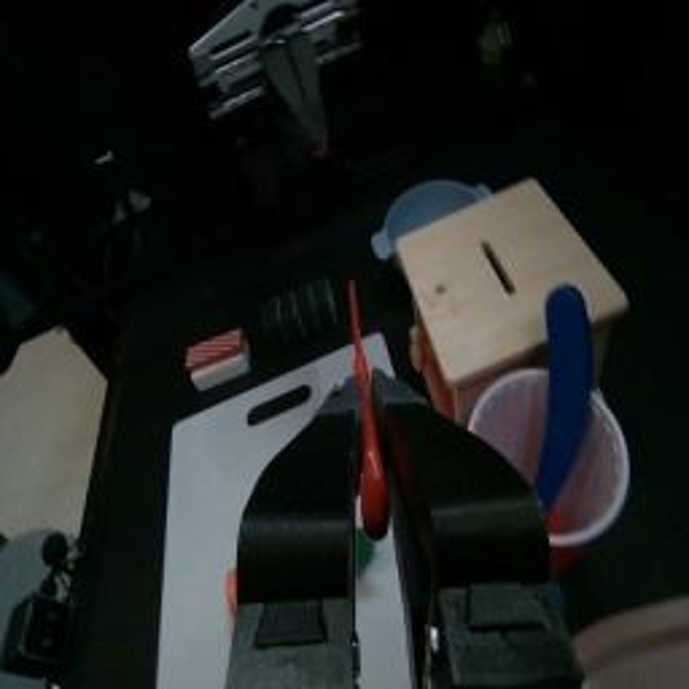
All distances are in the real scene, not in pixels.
[INFO] distance point (219, 569) to point (418, 351): 10.6 inches
[INFO] point (324, 294) depth estimate: 21.6 inches
[INFO] point (464, 391)-point (219, 569) closer to camera: point (464, 391)
[INFO] point (510, 388) depth: 12.8 inches
[INFO] point (192, 577) camera depth: 17.1 inches
[INFO] point (418, 351) depth estimate: 18.2 inches
[INFO] estimated depth of point (545, 464): 12.6 inches
